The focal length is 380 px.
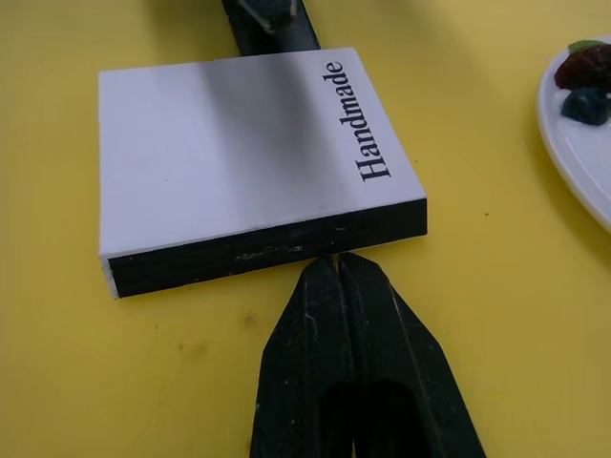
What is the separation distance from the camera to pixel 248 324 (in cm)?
9.4

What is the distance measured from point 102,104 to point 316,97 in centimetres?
6.3

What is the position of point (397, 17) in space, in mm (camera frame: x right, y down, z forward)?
(42, -94, 166)

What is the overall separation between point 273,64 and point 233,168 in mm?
43

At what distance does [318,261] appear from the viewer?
93mm

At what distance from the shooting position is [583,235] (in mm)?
117

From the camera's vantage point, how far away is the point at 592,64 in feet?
0.398

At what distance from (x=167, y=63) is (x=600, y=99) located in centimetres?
14.9

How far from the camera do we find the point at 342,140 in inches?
4.22

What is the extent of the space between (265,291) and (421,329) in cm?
4.4

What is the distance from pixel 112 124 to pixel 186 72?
0.093 feet

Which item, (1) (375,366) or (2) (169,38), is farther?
(2) (169,38)

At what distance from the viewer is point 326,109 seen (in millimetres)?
113

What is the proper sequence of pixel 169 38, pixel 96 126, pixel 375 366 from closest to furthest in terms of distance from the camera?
pixel 375 366 < pixel 96 126 < pixel 169 38

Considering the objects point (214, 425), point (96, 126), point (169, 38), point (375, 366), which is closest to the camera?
point (375, 366)

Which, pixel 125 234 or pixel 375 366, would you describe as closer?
pixel 375 366

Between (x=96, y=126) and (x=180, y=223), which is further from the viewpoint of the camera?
(x=96, y=126)

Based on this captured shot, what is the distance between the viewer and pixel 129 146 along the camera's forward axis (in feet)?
0.330

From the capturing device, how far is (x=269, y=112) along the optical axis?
111 mm

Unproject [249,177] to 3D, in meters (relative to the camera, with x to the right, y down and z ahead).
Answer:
(-0.015, -0.013, 0.098)

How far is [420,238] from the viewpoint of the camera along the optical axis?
0.368ft

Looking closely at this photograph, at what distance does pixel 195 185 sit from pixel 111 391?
2.06 inches

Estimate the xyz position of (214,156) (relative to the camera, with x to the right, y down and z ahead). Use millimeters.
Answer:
(-25, -19, 101)
